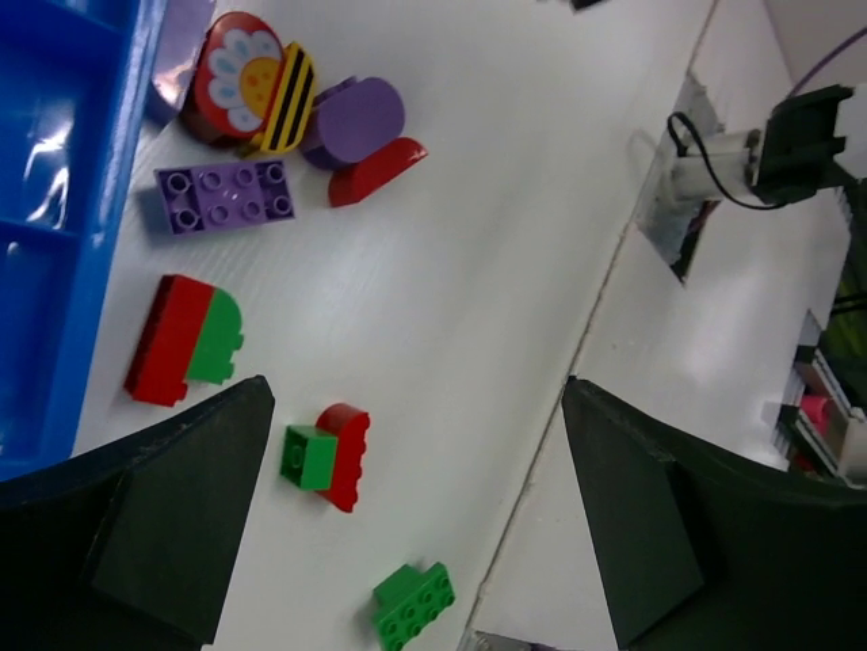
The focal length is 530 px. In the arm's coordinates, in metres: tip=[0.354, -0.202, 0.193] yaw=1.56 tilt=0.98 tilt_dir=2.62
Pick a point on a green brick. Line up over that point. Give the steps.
Green brick: at (308, 448)
Where the gripper would land: (246, 348)
Error right in the picture ≈ 0.034 m
Error up in the picture ≈ -0.061 m
Picture right, in the arm's axes = (cos(yaw), sin(yaw)) = (cos(1.56), sin(1.56)) = (0.011, 1.000)
Picture up, in the arm's axes = (-sin(yaw), cos(yaw)) = (-1.000, 0.011)
Move = error right × picture right + error up × picture up = 0.034 × (0.011, 1.000) + (-0.061) × (-1.000, 0.011) = (0.061, 0.033) m
New position = tip + move = (0.354, -0.202) + (0.061, 0.033) = (0.415, -0.169) m
Length of the move = √(0.061² + 0.033²) = 0.069 m
Lined up before moving (within 0.02 m)? 0.069 ≥ 0.02, so no
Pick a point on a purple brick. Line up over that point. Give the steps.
Purple brick: at (233, 195)
Where the gripper would land: (246, 348)
Error right in the picture ≈ -0.007 m
Error up in the picture ≈ 0.077 m
Picture right, in the arm's axes = (cos(yaw), sin(yaw)) = (cos(1.56), sin(1.56)) = (0.011, 1.000)
Picture up, in the arm's axes = (-sin(yaw), cos(yaw)) = (-1.000, 0.011)
Move = error right × picture right + error up × picture up = -0.007 × (0.011, 1.000) + 0.077 × (-1.000, 0.011) = (-0.077, -0.006) m
New position = tip + move = (0.354, -0.202) + (-0.077, -0.006) = (0.277, -0.208) m
Length of the move = √((-0.077)² + (-0.006)²) = 0.077 m
Lined up before moving (within 0.02 m)? 0.077 ≥ 0.02, so no
